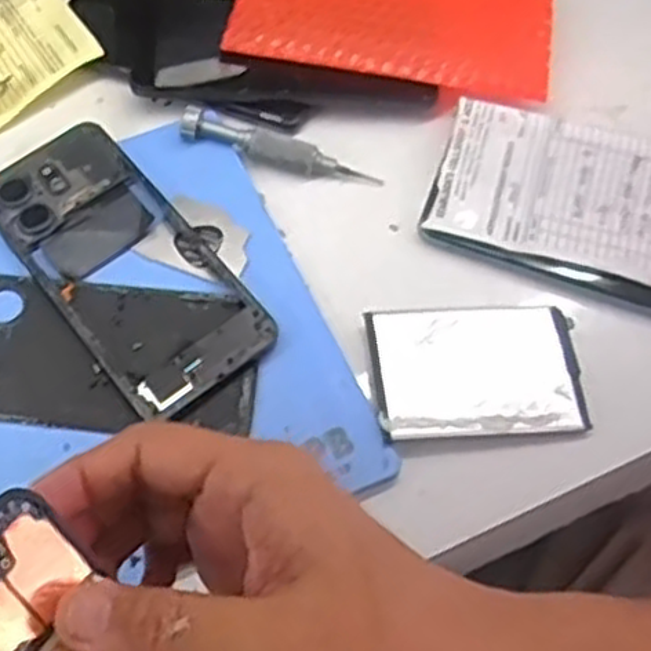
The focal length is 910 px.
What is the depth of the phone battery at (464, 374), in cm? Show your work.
Endpoints: (370, 378), (579, 368)
Actual size ≈ 9.7 cm
Size in pixels = sqrt((579 - 370)^2 + (378 - 368)^2) = 209 px
Distance = focal length * actual size / size in pixels = 910 * 9.7 / 209 = 42.2 cm
